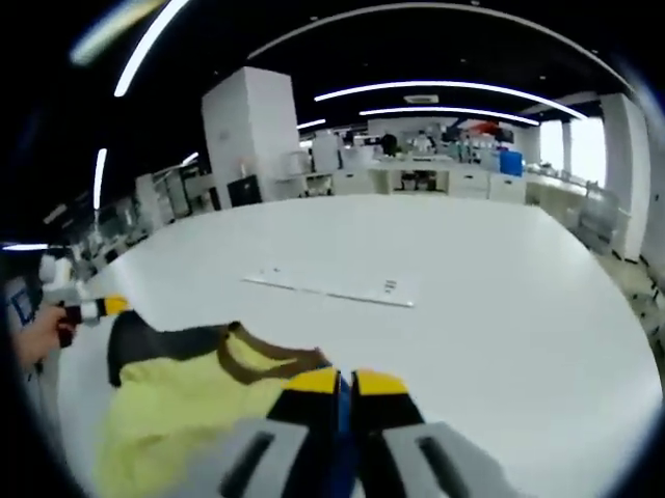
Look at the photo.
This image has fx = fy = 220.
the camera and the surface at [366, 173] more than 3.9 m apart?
no
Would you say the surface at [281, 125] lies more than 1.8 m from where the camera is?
yes
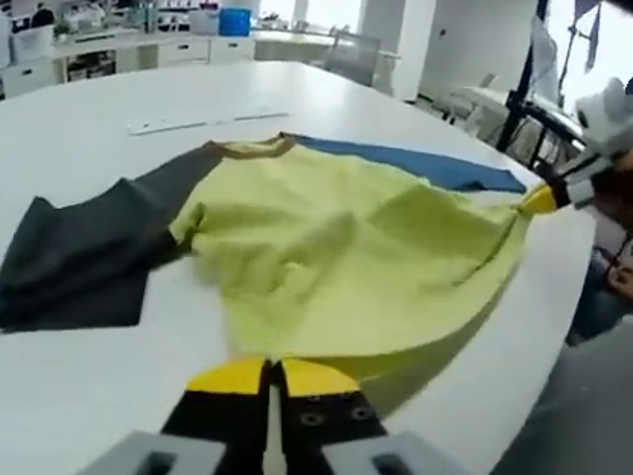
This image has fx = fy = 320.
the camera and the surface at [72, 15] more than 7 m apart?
no
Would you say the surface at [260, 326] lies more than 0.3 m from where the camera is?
no
